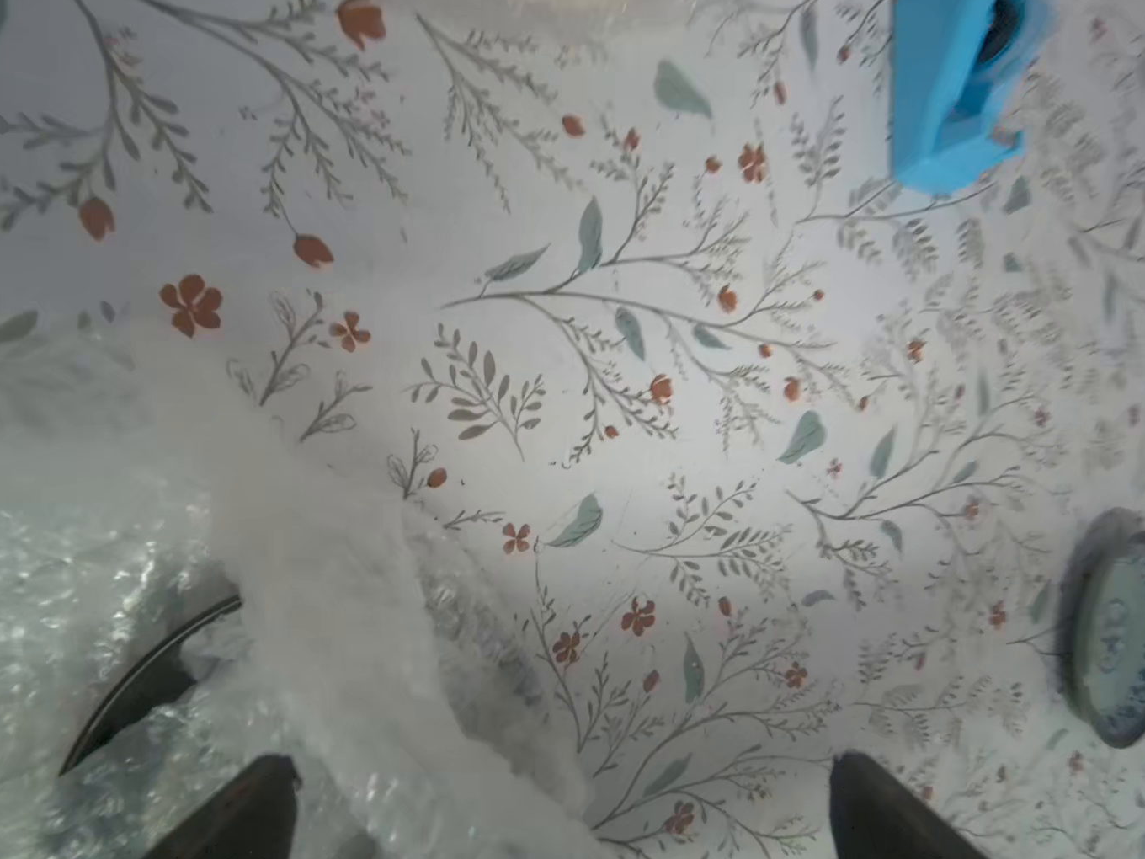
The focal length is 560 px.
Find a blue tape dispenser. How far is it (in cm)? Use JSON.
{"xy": [971, 11], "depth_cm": 26.3}
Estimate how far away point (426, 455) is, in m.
0.20
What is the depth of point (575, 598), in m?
0.23
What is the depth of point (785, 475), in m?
0.27
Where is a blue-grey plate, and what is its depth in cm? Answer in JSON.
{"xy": [1134, 600], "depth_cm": 44.8}
